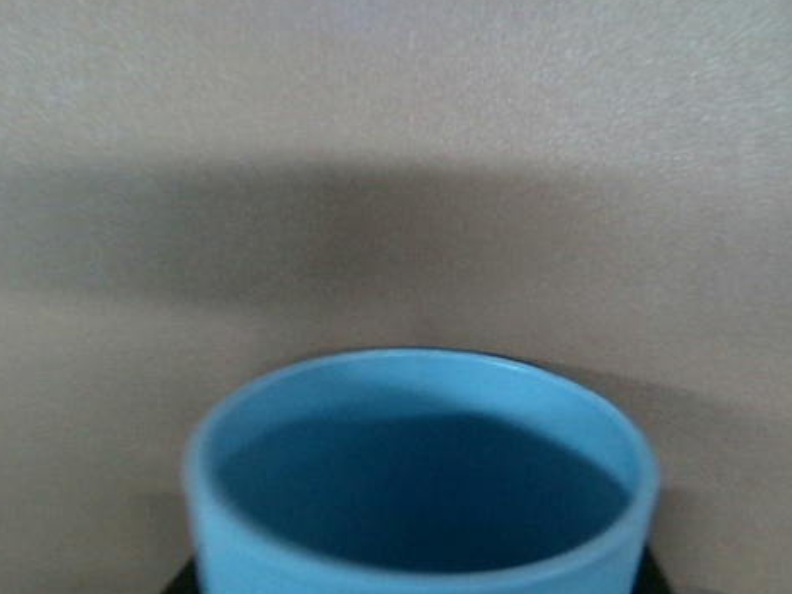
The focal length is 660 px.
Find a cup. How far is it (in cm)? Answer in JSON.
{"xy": [419, 521], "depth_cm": 15.5}
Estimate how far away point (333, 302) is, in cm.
15.2
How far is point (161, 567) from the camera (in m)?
0.171
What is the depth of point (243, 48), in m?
0.140
